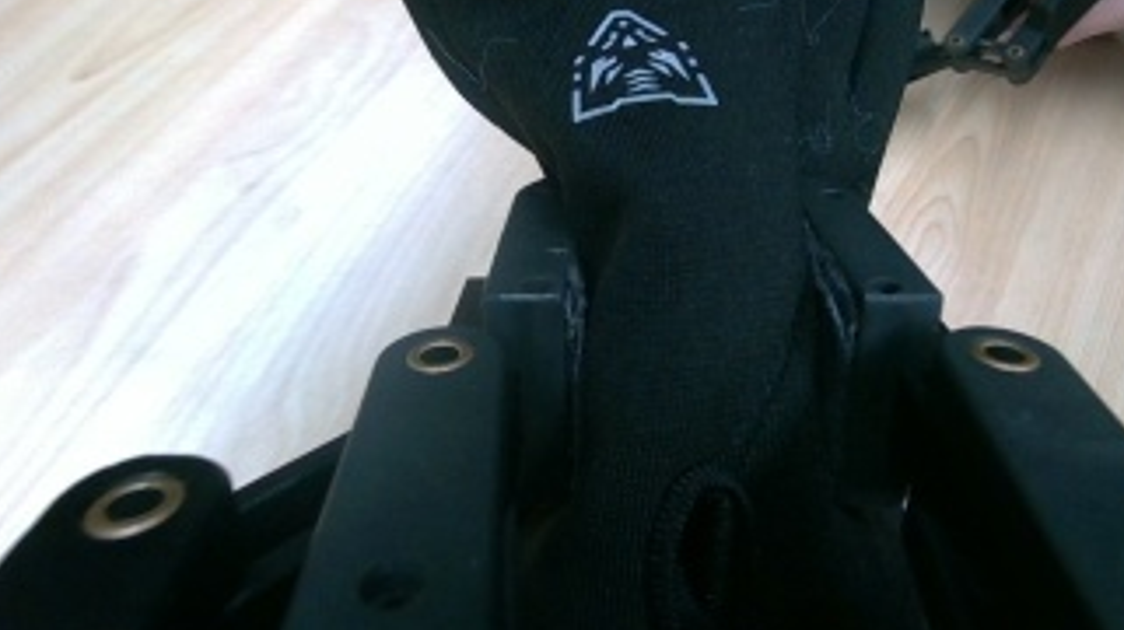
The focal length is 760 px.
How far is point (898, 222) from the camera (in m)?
0.312
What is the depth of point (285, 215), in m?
0.266
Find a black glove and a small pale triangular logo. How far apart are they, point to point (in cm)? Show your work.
Black glove: pixel (660, 26), depth ≈ 10.0 cm
Small pale triangular logo: pixel (642, 71), depth ≈ 9.8 cm
Difference in the image plane ≈ 0.7 cm
Depth difference = 10.0 - 9.8 = 0.2 cm
Total distance = √(difference in the image plane² + depth difference²) = √(0.7² + 0.2²) = 0.7 cm
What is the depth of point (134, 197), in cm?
25.9
